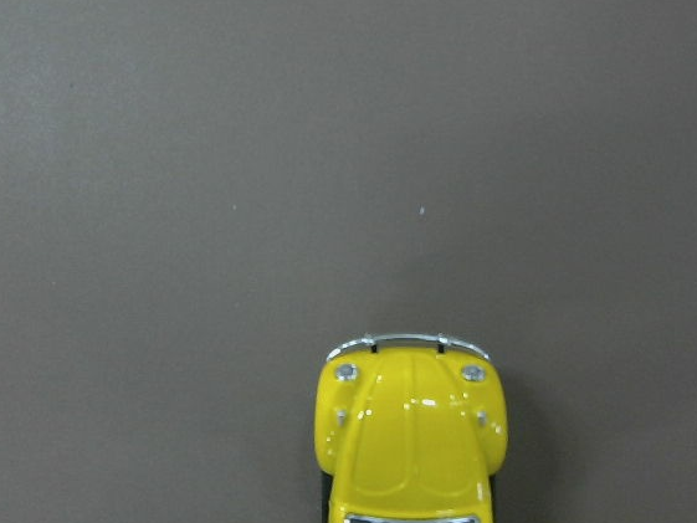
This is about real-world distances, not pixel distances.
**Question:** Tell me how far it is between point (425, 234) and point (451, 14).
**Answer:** Approximately 7.3 cm.

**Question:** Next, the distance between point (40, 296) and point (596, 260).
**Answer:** About 17.5 cm, straight-line.

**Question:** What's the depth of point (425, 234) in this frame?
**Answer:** Maybe 18.0 cm.

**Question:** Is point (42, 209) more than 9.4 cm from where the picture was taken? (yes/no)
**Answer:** Yes

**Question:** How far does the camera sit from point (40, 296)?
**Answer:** Its depth is about 18.7 cm.

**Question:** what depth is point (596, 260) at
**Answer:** It's 17.5 cm away.

